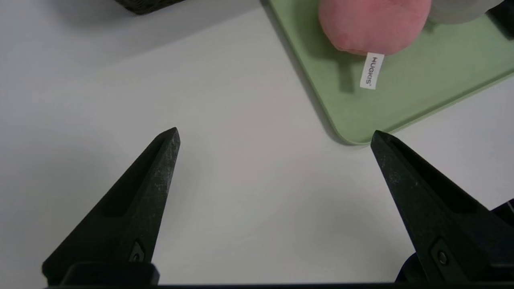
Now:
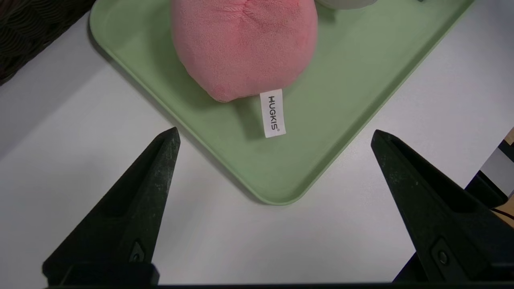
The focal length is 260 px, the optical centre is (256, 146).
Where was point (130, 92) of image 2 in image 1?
[269, 30]
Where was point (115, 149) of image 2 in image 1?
[245, 63]
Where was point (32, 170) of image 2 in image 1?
[188, 57]
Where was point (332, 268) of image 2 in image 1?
[374, 214]
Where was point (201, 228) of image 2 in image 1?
[285, 141]
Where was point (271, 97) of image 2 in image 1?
[375, 58]
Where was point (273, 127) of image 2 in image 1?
[367, 82]
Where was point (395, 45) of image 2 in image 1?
[479, 64]
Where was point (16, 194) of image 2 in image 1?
[172, 68]
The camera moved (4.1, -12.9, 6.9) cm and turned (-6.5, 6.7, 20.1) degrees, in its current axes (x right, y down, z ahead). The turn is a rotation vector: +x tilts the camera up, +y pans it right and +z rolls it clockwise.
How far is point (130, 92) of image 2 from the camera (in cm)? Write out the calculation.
Match in image 1: (269, 30)
Lens distortion: small
With the camera's turn undone = (269, 30) rotated by (6.5, -6.7, -20.1) degrees = (190, 0)
Disparity in y = 0 - 92 = -92 px
Pixels from centre = 0 - 146 = -146 px
Depth = (focal length · move down - pixels from centre · move ahead) / disparity = (260 · (-12.9) - (-146) · 6.9) / (-92) = (-3354 - (-1007.4)) / (-92) = -2346.6 / (-92) = 25.5 cm
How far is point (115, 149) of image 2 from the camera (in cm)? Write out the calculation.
Match in image 1: (245, 63)
Lens distortion: small
With the camera's turn undone = (245, 63) rotated by (6.5, -6.7, -20.1) degrees = (179, 43)
Disparity in y = 43 - 149 = -106 px
Pixels from centre = 43 - 146 = -103 px
Depth = (focal length · move down - pixels from centre · move ahead) / disparity = (260 · (-12.9) - (-103) · 6.9) / (-106) = (-3354 - (-710.7)) / (-106) = -2643.3 / (-106) = 24.9 cm
